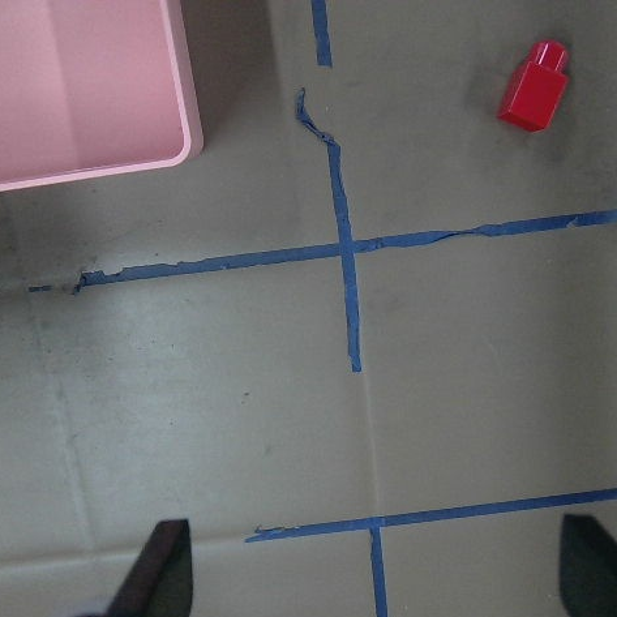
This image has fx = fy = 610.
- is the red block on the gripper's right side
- Yes
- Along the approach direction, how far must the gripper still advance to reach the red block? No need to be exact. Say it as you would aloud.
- Twenty-nine centimetres
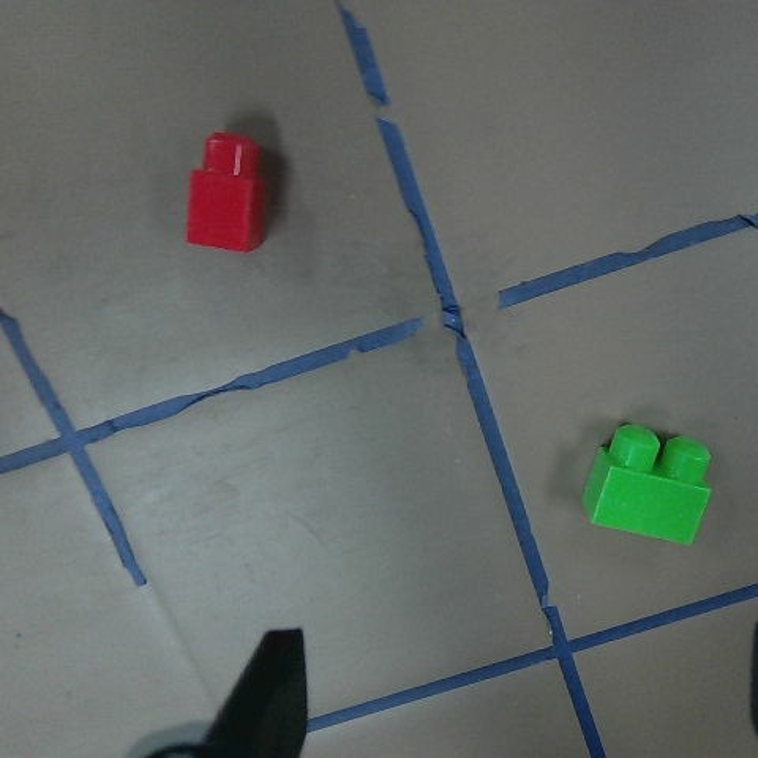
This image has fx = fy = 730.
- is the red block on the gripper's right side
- No
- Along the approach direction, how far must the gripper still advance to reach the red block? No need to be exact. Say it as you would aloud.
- Twenty-two centimetres
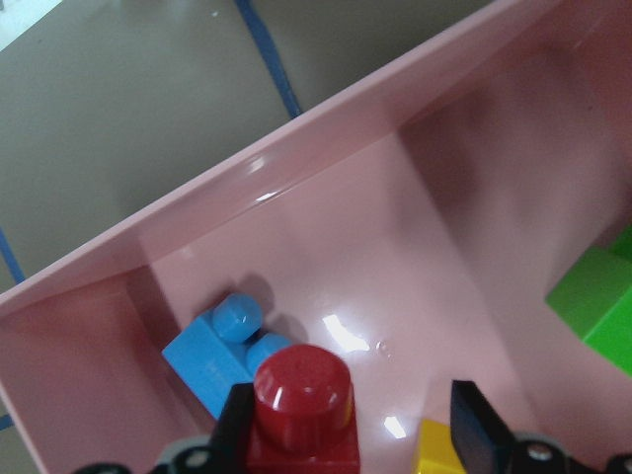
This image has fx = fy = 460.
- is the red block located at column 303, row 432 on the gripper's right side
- No
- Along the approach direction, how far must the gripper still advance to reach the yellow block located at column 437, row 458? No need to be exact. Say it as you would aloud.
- Nine centimetres
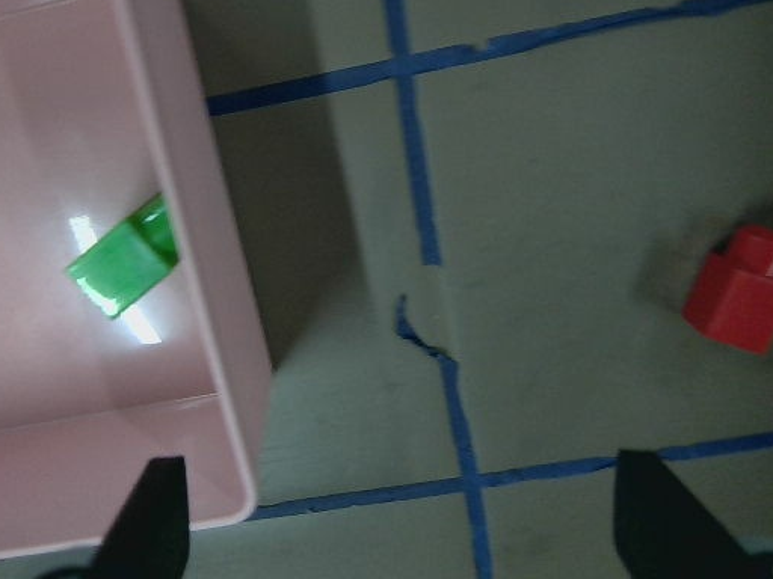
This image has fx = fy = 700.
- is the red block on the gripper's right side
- Yes
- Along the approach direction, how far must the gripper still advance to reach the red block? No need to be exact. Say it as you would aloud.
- Eighteen centimetres
